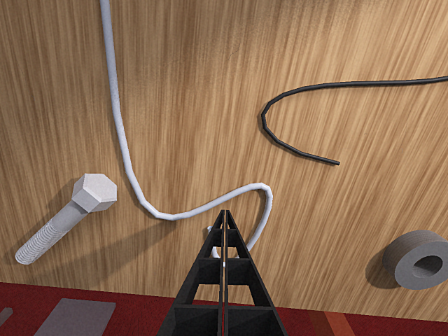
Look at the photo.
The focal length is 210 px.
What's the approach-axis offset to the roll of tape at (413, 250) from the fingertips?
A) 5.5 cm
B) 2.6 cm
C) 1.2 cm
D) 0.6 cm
B
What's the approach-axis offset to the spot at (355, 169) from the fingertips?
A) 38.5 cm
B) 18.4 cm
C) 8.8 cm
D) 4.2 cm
D
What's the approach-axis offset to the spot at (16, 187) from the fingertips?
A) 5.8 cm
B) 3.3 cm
B
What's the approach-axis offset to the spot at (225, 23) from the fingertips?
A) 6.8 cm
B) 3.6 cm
B
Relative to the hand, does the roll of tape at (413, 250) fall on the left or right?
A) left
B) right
B
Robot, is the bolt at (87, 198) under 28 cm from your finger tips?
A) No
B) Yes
B
